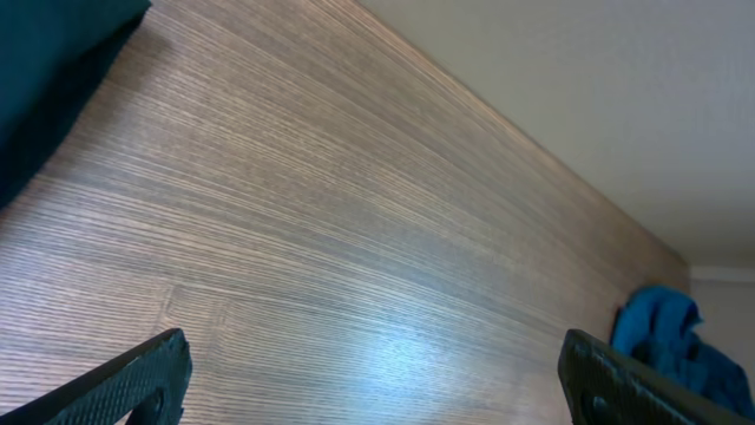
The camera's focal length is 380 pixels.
gripper-frame in-plane TCP move to the dark cloth located at (64, 36): left 0.148 m; up 0.069 m
end effector to the dark cloth located at (64, 36) axial: 0.126 m
